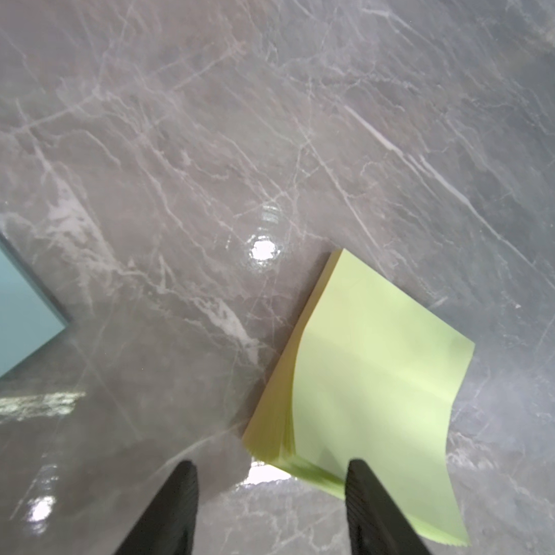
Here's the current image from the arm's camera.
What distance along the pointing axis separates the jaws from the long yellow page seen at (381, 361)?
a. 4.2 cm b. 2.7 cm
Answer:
a
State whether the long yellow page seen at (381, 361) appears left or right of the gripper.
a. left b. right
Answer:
b
